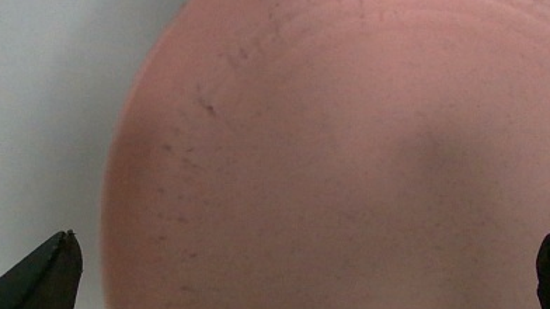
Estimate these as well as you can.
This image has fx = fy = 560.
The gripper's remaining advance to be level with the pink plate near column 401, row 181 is 8 centimeters.
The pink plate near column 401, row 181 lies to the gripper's right.
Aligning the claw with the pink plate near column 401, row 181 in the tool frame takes 5 centimeters to the right and 5 centimeters down.
